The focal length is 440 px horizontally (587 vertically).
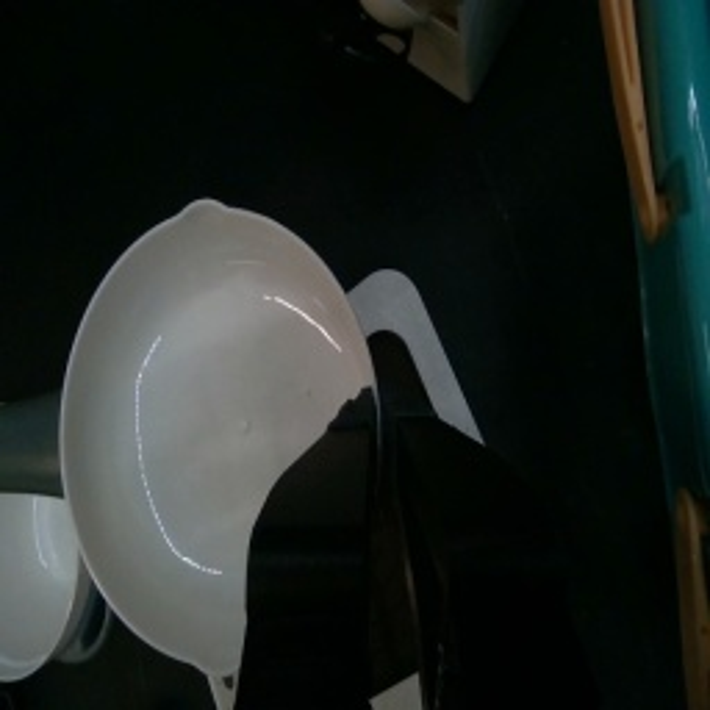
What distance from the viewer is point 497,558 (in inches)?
2.80

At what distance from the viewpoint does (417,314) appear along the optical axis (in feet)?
0.78

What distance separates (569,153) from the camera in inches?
9.31

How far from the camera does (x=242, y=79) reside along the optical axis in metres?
0.30

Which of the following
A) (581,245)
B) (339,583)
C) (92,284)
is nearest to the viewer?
(339,583)

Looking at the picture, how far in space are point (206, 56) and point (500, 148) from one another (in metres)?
0.21

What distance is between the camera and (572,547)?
0.22 metres

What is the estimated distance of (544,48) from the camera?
24.5cm

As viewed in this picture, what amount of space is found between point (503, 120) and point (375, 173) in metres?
0.08

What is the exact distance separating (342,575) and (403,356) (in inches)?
6.64

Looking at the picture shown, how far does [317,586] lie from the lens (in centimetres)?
7.1

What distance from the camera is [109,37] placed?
1.093ft

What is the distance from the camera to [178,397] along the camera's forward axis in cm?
15.7

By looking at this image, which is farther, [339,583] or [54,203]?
[54,203]

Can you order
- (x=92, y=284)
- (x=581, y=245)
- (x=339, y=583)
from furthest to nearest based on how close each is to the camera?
(x=92, y=284) → (x=581, y=245) → (x=339, y=583)

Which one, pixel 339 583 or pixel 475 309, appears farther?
pixel 475 309

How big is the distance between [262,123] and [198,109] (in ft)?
0.17

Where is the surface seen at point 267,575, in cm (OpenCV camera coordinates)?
(-1.4, 2.7, 7.1)

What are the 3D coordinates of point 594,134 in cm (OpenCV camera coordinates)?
(13.1, -9.1, 23.5)

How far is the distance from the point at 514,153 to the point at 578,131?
3.4cm

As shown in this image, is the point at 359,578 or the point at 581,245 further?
the point at 581,245

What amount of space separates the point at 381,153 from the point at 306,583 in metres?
0.23

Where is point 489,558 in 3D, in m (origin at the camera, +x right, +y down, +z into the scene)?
(0.022, 0.025, 0.071)
